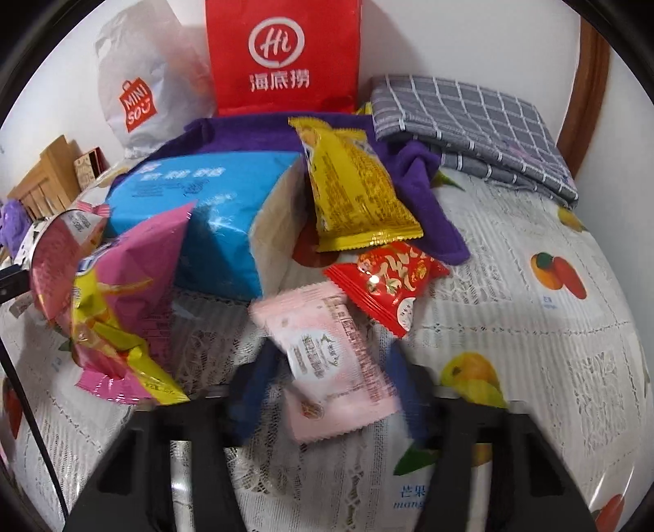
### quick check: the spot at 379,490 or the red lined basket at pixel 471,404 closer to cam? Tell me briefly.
There isn't a red lined basket in this view.

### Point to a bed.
I can't find the bed in this picture.

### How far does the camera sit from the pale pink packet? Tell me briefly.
Roughly 10.7 cm.

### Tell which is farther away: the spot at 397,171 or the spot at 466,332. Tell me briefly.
It's the spot at 397,171.

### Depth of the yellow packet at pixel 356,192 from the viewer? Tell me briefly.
Depth: 12.4 cm.

